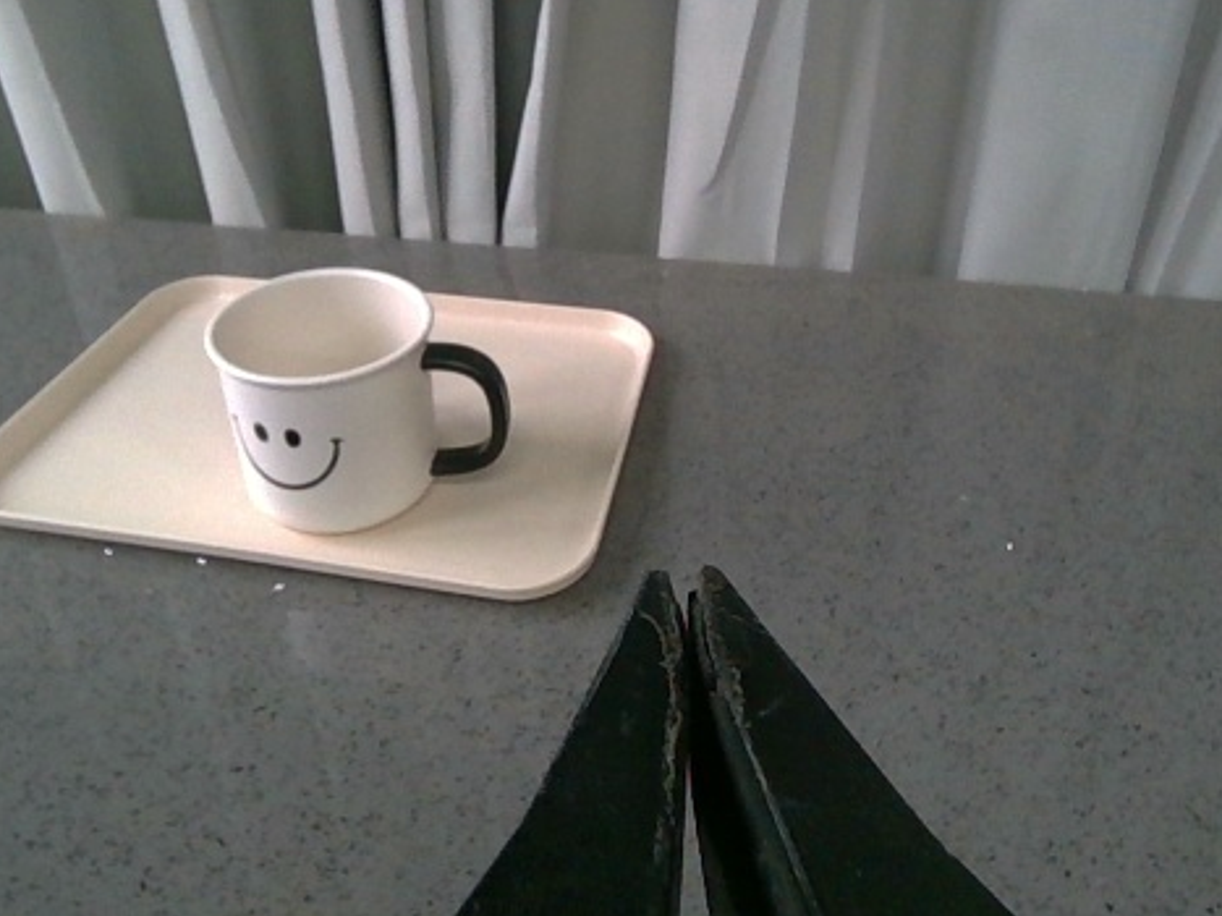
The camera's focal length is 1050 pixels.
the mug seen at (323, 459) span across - 11.1 cm.
